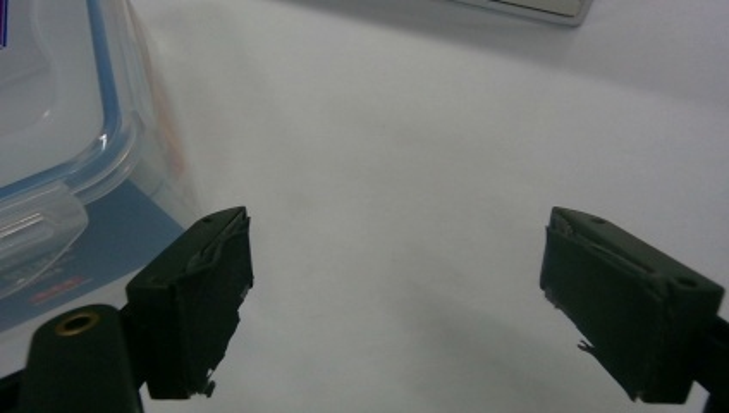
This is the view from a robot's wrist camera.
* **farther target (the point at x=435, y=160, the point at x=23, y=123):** The point at x=435, y=160
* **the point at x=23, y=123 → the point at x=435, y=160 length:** 0.16 m
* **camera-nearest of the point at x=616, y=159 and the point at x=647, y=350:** The point at x=647, y=350
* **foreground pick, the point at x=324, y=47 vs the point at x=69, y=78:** The point at x=69, y=78
